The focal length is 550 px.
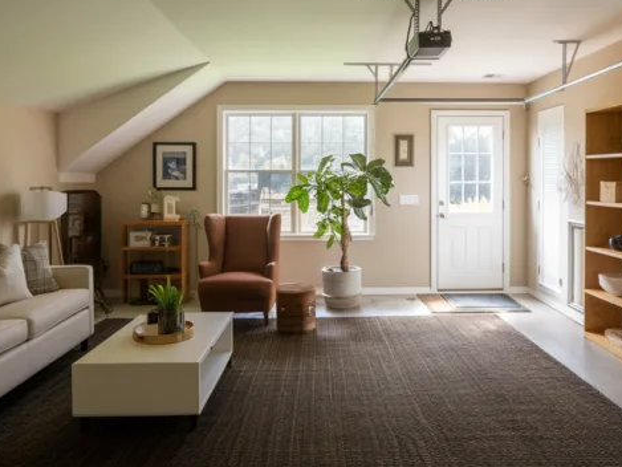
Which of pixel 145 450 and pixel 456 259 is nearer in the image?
pixel 145 450

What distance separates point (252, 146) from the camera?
21.9ft

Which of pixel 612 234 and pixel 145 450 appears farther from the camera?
pixel 612 234

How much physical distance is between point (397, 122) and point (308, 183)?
1402mm

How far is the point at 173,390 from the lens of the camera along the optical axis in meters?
2.89

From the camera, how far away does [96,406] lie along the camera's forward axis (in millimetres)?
2900

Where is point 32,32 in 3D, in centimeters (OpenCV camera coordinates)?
(-191, -138, 383)

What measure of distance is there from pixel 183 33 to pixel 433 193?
345 centimetres

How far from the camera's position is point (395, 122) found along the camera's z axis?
6558 millimetres

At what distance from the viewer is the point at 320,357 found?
4.21 m

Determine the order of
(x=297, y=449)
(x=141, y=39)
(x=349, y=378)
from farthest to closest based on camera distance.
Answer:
(x=141, y=39) > (x=349, y=378) > (x=297, y=449)

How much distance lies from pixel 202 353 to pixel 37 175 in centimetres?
350

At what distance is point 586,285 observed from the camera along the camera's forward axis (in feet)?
15.0

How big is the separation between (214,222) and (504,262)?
11.5 feet

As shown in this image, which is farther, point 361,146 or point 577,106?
point 361,146

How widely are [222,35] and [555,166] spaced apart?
3.64m

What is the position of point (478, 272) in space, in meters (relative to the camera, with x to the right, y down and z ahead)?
(2.04, 0.48, 6.64)

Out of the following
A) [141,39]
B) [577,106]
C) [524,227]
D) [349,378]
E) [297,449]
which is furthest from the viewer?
[524,227]

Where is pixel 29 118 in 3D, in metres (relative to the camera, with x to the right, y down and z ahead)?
(-2.71, -1.11, 5.42)

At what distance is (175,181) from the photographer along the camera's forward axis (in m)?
6.56

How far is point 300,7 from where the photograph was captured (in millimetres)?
3773

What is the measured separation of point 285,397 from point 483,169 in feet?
14.0

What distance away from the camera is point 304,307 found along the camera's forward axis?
4.89m
